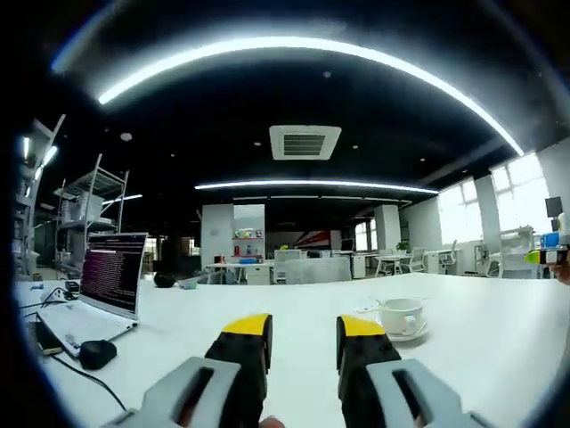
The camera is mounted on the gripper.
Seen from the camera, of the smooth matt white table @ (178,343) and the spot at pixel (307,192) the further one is the spot at pixel (307,192).
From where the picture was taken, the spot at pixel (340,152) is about 119.9 inches away.
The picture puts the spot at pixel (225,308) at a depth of 23.3 inches.
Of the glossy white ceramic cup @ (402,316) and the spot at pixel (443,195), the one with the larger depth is the spot at pixel (443,195).
